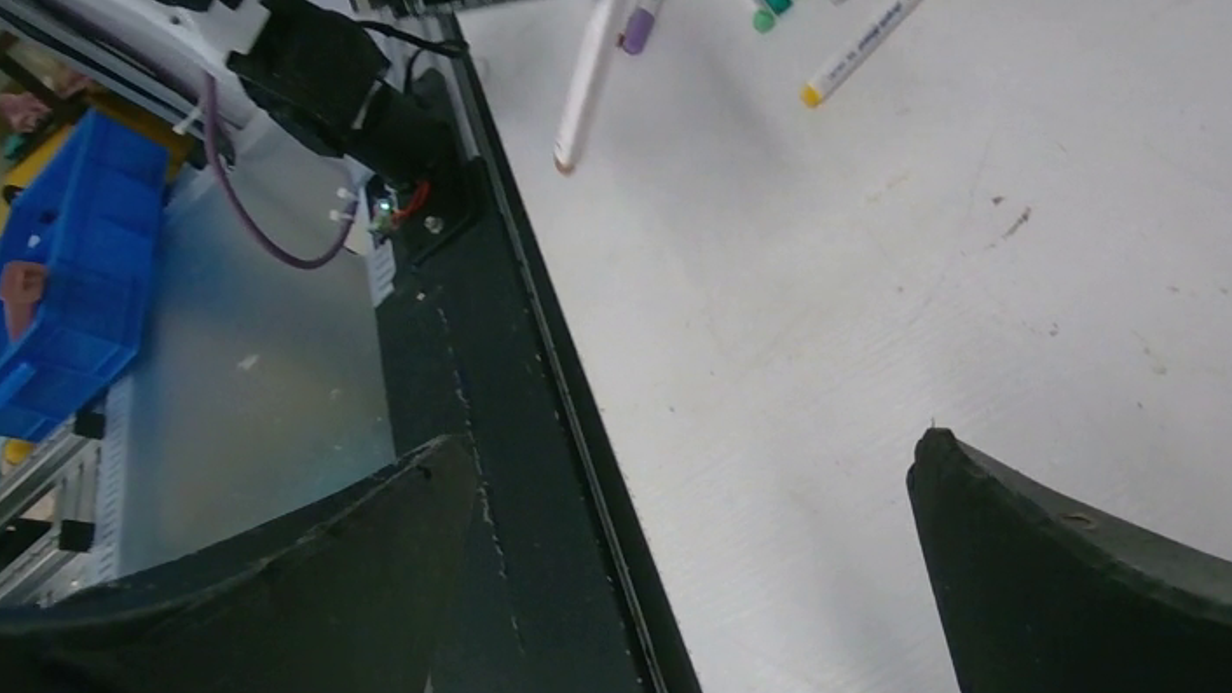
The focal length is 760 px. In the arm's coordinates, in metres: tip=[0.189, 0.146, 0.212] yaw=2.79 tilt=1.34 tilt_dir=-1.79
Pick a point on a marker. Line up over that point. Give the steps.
Marker: at (889, 23)
Spot straight below the gripper: (936, 580)
Error right in the image ≈ 0.013 m, after correcting for the viewing angle (in raw pixels, the point is left of the landing spot)
Error up in the image ≈ 0.298 m
Image right, in the arm's axes = (cos(yaw), sin(yaw)) = (cos(2.79), sin(2.79)) = (-0.939, 0.344)
Image up, in the arm's axes = (-sin(yaw), cos(yaw)) = (-0.344, -0.939)
Move = error right · image right + error up · image up = 0.013 · (-0.939, 0.344) + 0.298 · (-0.344, -0.939) = (-0.115, -0.275) m
New position = tip + move = (0.189, 0.146) + (-0.115, -0.275) = (0.074, -0.129) m
Distance to move = √((-0.115)² + (-0.275)²) = 0.298 m
Lined up already (within 0.02 m)? 0.298 ≥ 0.02, so no
